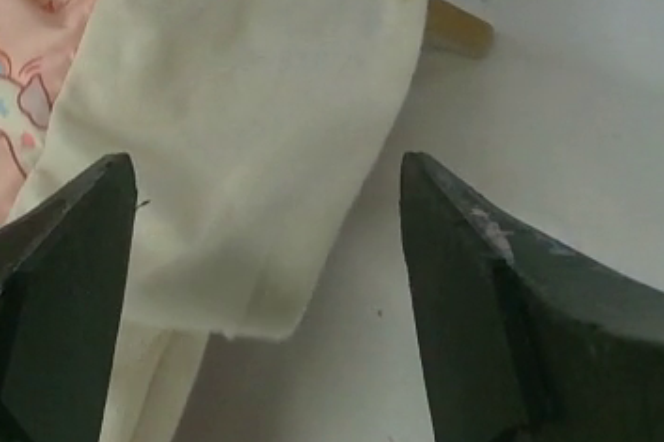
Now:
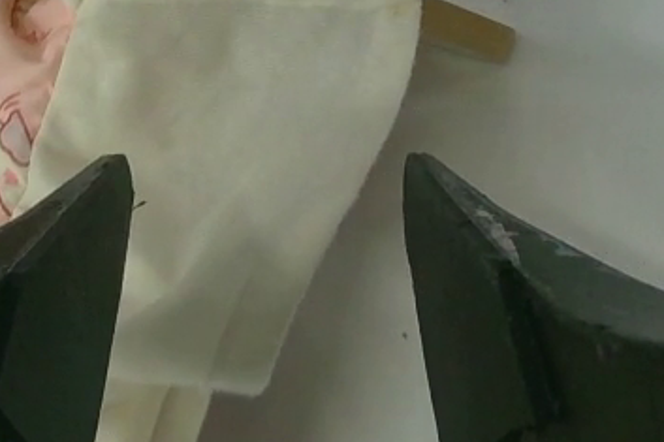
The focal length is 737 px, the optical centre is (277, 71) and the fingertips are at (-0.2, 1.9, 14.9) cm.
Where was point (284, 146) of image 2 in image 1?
[300, 117]
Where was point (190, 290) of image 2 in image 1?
[212, 249]
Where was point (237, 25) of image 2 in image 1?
[255, 2]
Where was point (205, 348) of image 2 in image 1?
[237, 298]
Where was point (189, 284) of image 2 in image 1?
[209, 244]
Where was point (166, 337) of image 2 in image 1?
[194, 288]
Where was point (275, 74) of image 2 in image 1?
[288, 50]
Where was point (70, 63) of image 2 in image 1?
[94, 29]
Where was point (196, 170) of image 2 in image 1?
[212, 137]
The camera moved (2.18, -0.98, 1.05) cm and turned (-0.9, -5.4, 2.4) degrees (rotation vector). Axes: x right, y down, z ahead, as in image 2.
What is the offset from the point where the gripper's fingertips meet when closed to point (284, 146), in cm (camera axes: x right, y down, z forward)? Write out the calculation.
Match in image 1: (300, 117)
Lens distortion: small
With the camera's turn undone = (300, 117) rotated by (0.9, 5.4, -2.4) degrees = (372, 103)
Disparity in x = 372 - 284 = 88 px
Pixels from centre = 372 - 277 = 95 px
Depth = (focal length × move right - pixels from centre × move ahead) / disparity = (737 × 2.18 - 95 × 1.05) / 88 = (1606.66 - 99.75) / 88 = 1506.91 / 88 = 17.1 cm
Right of the camera = (x - centre x) × depth / focal length = (284 - 277) × 17.1 / 737 = 0.2 cm
Down from the camera = (y - centre y) × depth / focal length = (146 - 71) × 17.1 / 737 = 1.7 cm
From the fingertips = (right, down, depth) - fingertips = (0.2, 1.7, 17.1) - (-0.2, 1.9, 14.9) = (0.4, -0.2, 2.2) cm
Between the fingers? no
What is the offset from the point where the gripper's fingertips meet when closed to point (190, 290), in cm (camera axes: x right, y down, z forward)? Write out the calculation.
Match in image 1: (212, 249)
Lens distortion: small
With the camera's turn undone = (212, 249) rotated by (0.9, 5.4, -2.4) degrees = (289, 237)
Disparity in x = 289 - 190 = 99 px
Pixels from centre = 289 - 277 = 12 px
Depth = (focal length × move right - pixels from centre × move ahead) / disparity = (737 × 2.18 - 12 × 1.05) / 99 = (1606.66 - 12.6) / 99 = 1594.06 / 99 = 16.1 cm
Right of the camera = (x - centre x) × depth / focal length = (190 - 277) × 16.1 / 737 = -1.9 cm
Down from the camera = (y - centre y) × depth / focal length = (290 - 71) × 16.1 / 737 = 4.8 cm
From the fingertips = (right, down, depth) - fingertips = (-1.9, 4.8, 16.1) - (-0.2, 1.9, 14.9) = (-1.7, 2.9, 1.2) cm
Between the fingers? no
